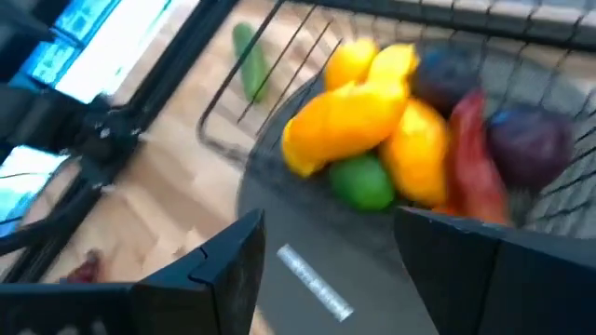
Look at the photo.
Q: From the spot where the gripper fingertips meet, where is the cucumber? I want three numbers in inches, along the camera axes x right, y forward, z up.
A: (-3.6, 12.8, 6.8)
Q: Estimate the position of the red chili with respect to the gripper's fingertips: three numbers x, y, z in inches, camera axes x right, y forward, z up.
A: (4.5, 4.7, 1.0)
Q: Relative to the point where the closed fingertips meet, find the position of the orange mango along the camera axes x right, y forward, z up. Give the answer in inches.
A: (1.1, 6.0, 2.2)
